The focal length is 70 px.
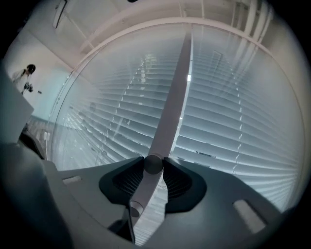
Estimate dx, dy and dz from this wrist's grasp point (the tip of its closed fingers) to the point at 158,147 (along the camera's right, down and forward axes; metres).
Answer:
(0.012, -0.014, 0.008)

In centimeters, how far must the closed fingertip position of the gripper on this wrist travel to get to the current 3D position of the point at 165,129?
5.0

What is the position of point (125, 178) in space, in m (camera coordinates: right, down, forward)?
(-0.031, 0.057, 0.062)

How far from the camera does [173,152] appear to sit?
0.462ft

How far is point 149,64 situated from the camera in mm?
240

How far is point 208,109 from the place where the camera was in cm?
14.9

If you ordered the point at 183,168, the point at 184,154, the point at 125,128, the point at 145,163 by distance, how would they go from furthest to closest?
1. the point at 125,128
2. the point at 184,154
3. the point at 145,163
4. the point at 183,168

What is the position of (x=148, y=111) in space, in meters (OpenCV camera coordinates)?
(-0.018, -0.028, 0.183)

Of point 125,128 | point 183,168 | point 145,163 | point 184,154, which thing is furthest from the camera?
point 125,128

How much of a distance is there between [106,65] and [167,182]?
0.62 m

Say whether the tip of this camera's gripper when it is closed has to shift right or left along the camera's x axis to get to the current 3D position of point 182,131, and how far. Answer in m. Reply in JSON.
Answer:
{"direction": "right", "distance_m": 0.064}

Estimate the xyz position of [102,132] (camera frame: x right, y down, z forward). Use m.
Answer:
(-0.173, 0.031, 0.210)

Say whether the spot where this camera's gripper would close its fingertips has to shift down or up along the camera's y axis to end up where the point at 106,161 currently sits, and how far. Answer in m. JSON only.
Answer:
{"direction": "down", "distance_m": 0.061}

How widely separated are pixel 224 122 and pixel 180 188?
0.542 ft

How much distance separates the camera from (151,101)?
19.0 centimetres

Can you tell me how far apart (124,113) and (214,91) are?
0.26 meters

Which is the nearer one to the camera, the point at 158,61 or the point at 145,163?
the point at 145,163

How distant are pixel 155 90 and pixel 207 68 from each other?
0.632ft

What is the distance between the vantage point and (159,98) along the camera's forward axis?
0.19 metres

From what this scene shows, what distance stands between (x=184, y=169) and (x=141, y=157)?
0.198ft

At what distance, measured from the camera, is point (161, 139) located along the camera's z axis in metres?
0.12

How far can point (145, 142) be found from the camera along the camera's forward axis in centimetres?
16.3

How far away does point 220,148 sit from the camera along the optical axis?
0.399 feet

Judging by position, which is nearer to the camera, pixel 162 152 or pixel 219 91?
pixel 162 152

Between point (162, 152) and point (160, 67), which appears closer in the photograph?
point (162, 152)

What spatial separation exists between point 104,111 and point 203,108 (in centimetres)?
30.4

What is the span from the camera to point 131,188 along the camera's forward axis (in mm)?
71
